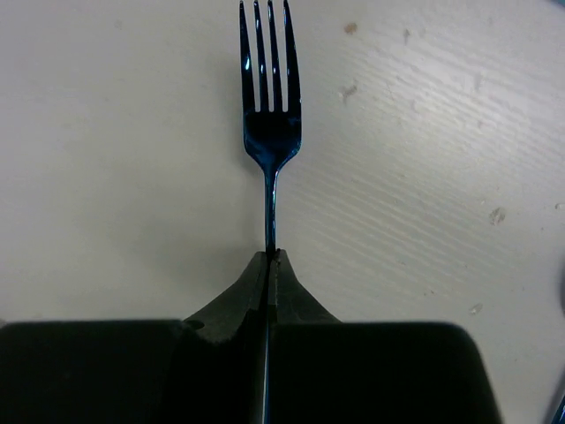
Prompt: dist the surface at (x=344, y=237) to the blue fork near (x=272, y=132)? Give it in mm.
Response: About 65 mm.

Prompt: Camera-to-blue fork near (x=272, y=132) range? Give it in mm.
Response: About 142 mm.

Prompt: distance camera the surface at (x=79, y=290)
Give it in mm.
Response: About 191 mm.

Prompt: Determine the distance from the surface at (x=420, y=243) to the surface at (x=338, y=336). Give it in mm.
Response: About 152 mm.

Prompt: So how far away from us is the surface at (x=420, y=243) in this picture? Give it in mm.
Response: About 171 mm.

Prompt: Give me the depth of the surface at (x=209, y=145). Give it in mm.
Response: About 173 mm.

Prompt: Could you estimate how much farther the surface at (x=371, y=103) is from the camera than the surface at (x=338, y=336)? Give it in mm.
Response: About 131 mm.

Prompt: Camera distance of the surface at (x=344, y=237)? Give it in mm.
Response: About 174 mm.

